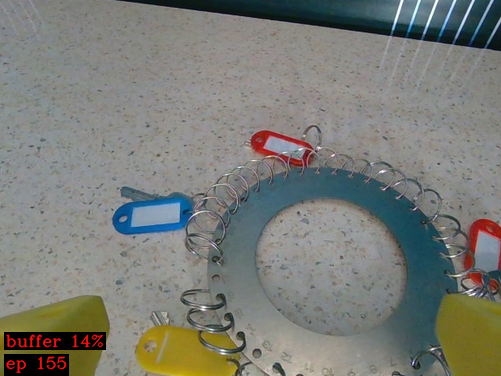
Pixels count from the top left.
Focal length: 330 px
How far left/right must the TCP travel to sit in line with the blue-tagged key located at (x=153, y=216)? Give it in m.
0.073 metres left.
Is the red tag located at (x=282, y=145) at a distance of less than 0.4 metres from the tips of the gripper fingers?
Yes.
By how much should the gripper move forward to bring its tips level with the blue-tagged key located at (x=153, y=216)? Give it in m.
0.110 metres.
